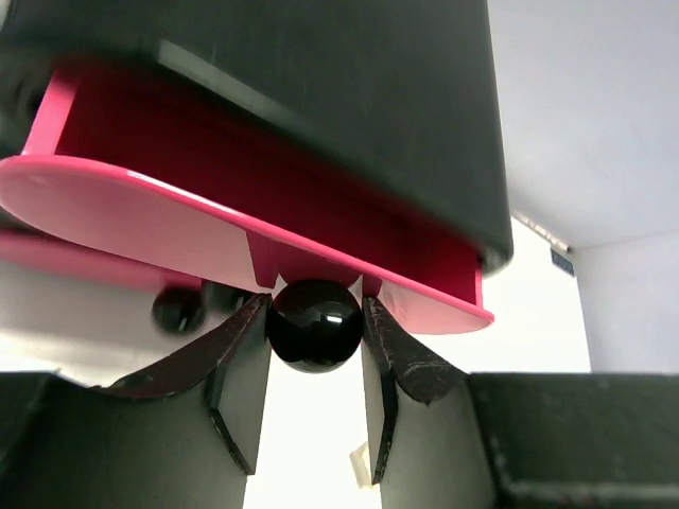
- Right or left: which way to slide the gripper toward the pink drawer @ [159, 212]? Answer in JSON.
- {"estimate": "left"}
